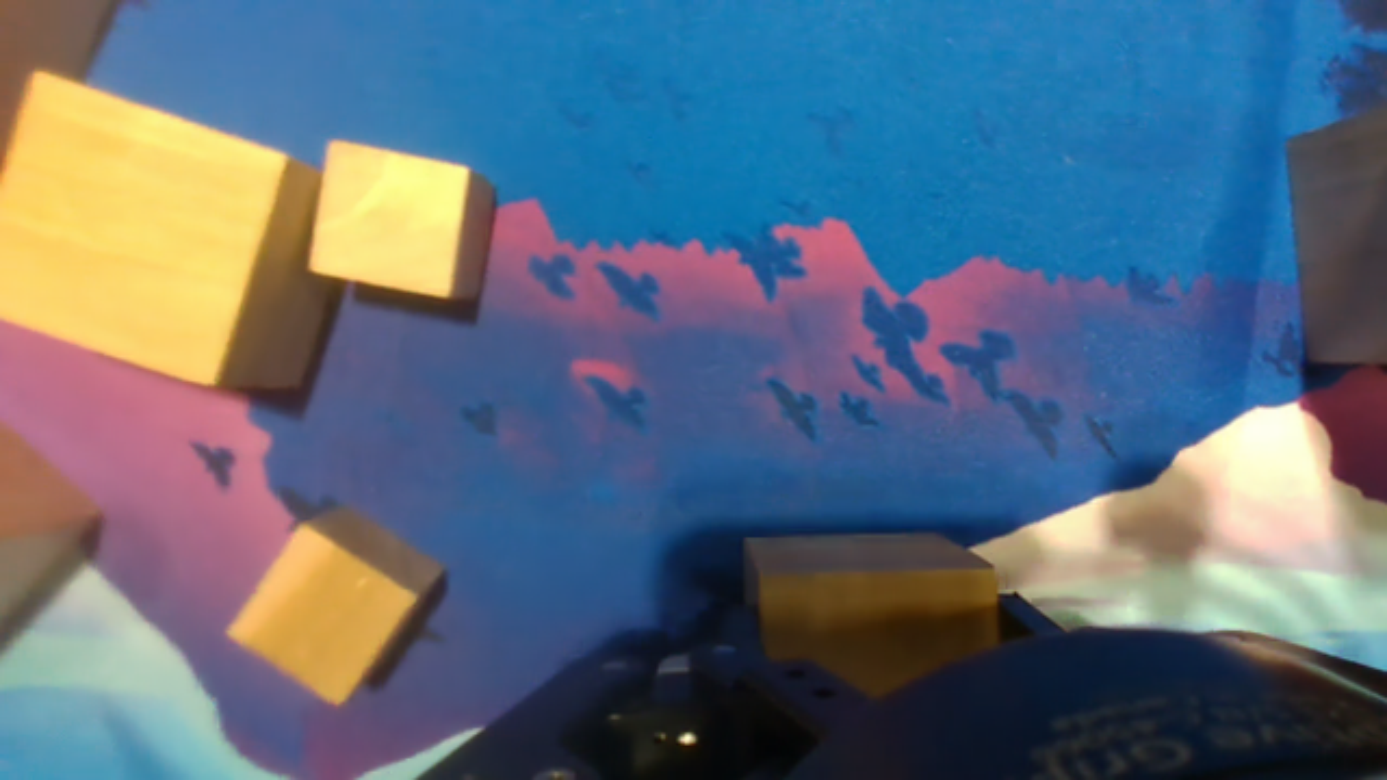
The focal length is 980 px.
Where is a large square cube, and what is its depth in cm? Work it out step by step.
Position in the image: (157, 213)
Opposite edges: (123, 358), (202, 126)
Apparent span = sqrt((202 - 123)^2 + (358 - 126)^2) = 245 px
True span ≈ 4.7 cm
Distance from the camera = focal length * true span / apparent span = 980 * 4.7 / 245 = 18.8 cm
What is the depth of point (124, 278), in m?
0.190
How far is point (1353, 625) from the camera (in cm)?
25.5
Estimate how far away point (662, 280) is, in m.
0.242
